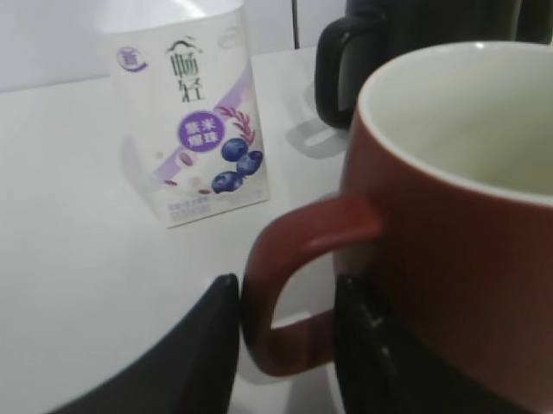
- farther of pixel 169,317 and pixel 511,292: Pixel 169,317.
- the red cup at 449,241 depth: 9.1 cm.
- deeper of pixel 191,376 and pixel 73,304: Pixel 73,304.
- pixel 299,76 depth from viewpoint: 32.0 cm.
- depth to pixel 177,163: 18.0 cm.
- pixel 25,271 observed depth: 18.8 cm.
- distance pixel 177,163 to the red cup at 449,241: 12.2 cm.
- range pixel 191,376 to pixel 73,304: 12.3 cm.
